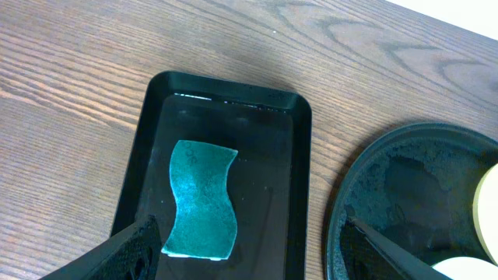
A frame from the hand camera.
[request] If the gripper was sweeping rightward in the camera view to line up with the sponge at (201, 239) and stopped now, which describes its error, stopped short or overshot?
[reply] Overshot
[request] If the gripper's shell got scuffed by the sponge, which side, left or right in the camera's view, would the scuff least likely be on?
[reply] Right
